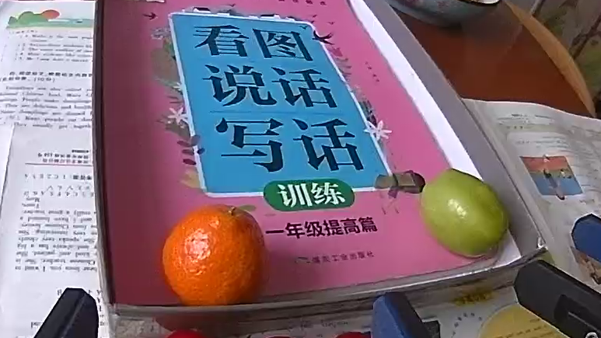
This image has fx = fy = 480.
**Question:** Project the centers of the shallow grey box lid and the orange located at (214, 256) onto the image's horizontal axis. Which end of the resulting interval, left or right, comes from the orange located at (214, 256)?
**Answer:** Left.

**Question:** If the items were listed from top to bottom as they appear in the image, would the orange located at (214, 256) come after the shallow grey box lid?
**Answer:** Yes.

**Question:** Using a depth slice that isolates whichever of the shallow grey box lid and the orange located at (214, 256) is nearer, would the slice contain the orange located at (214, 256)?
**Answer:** Yes.

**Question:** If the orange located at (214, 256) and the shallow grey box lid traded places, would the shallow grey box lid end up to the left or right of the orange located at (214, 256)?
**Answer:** Left.

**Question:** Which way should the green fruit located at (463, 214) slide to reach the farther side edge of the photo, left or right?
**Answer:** Left.

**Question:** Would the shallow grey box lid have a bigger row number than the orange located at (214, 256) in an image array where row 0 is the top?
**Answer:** No.

